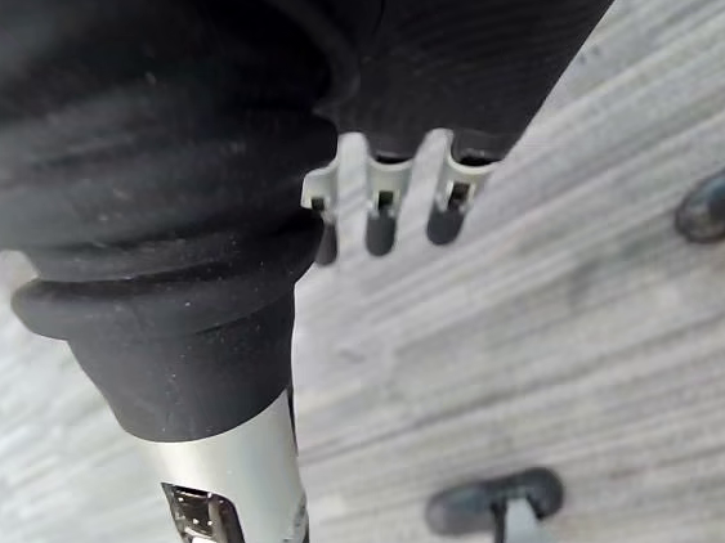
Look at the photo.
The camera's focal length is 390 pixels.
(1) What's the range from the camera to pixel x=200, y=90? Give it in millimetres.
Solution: Depth: 45 mm.
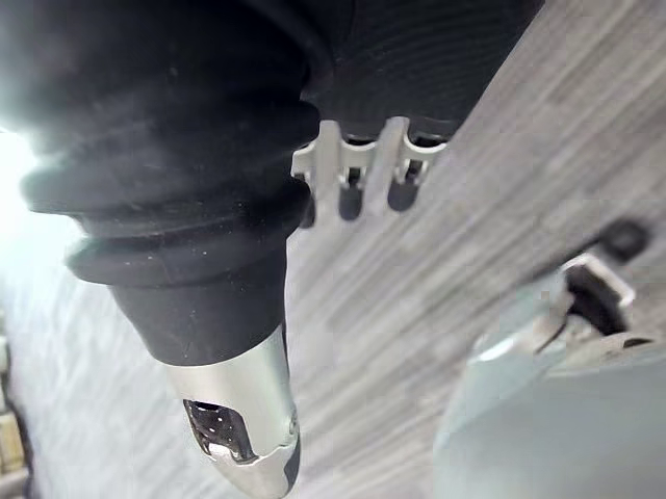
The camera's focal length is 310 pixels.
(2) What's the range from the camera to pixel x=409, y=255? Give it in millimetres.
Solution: Depth: 625 mm.
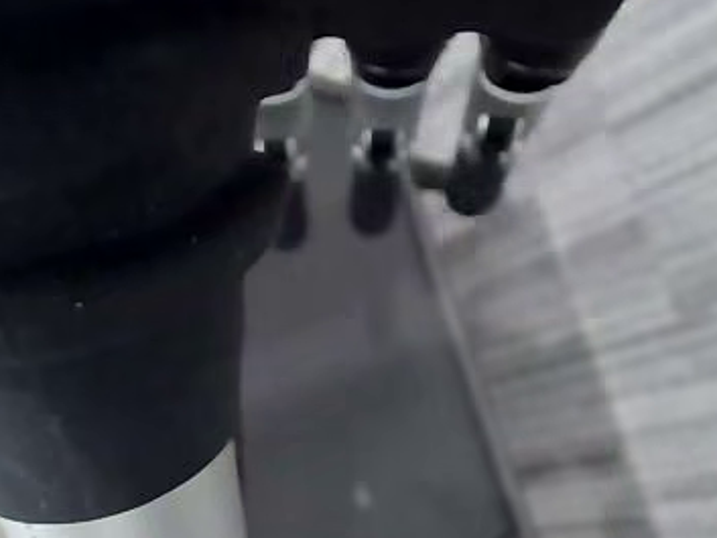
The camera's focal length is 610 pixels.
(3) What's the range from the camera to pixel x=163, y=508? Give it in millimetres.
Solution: Depth: 64 mm.
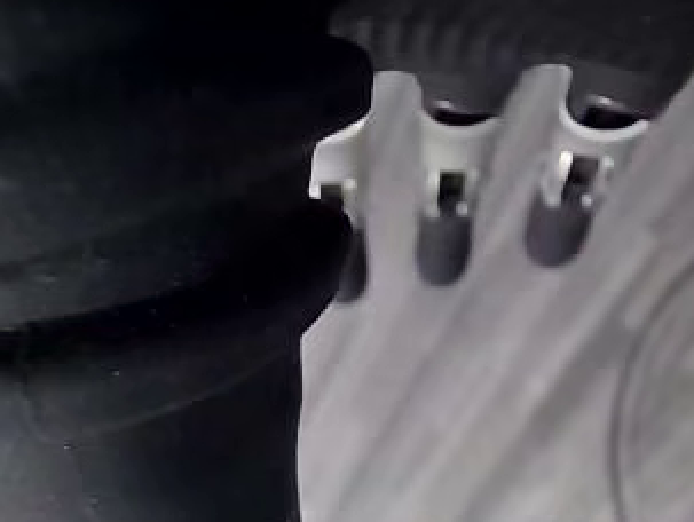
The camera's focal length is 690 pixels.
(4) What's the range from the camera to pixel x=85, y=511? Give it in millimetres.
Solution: Depth: 60 mm.
